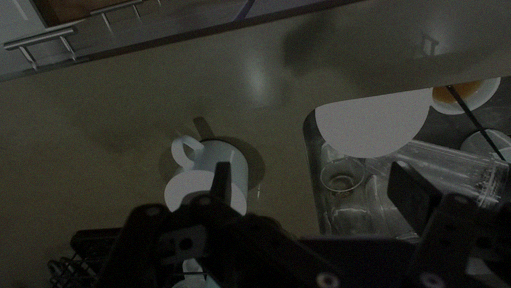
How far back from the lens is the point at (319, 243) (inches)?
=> 3.7 inches
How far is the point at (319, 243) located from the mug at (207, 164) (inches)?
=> 8.8 inches
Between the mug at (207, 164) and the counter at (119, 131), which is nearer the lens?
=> the mug
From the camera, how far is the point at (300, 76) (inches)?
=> 11.8 inches
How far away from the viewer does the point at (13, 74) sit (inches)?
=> 13.5 inches
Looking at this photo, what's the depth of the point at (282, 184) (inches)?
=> 15.2 inches
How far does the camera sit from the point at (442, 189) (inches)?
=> 17.6 inches
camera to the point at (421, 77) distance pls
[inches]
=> 11.3 inches
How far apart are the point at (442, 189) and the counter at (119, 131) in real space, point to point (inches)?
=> 18.4 inches
